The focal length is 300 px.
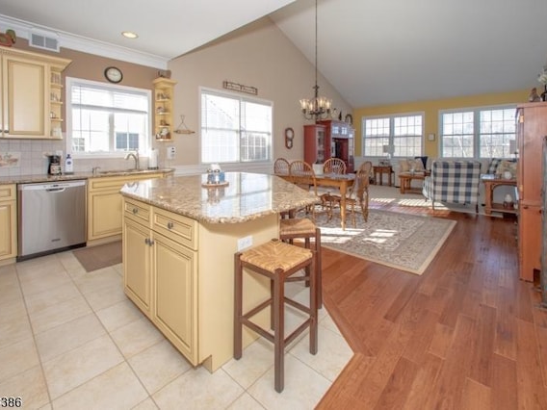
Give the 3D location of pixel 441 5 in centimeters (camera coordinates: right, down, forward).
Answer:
(311, -369, 554)

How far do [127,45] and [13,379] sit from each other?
4124 millimetres

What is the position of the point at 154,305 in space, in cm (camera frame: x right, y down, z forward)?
(-76, 65, 196)

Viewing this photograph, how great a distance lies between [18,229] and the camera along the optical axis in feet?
10.5

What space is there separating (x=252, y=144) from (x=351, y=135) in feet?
13.3

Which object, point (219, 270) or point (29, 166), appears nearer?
point (219, 270)

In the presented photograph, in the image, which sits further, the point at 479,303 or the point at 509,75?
the point at 509,75

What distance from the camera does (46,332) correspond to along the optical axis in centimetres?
202

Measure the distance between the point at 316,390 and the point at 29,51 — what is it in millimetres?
4391

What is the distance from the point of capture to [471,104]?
8355mm

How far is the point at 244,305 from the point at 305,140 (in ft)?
21.8

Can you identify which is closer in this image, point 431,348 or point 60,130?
point 431,348

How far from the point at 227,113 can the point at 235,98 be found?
37 centimetres

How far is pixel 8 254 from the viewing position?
3.17m

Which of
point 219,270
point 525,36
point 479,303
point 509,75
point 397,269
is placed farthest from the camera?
point 509,75

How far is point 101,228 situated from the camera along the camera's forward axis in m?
3.85

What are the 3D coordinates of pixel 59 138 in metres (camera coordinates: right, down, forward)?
(-2.57, -0.80, 3.68)

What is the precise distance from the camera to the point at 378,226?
15.2ft

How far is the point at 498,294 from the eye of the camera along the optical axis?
98.9 inches

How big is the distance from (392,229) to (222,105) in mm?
3863

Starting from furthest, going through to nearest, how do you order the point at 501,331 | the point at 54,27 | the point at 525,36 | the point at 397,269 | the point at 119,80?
the point at 525,36 → the point at 119,80 → the point at 54,27 → the point at 397,269 → the point at 501,331

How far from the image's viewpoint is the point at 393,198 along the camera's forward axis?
23.9ft

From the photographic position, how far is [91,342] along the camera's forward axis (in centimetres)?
193
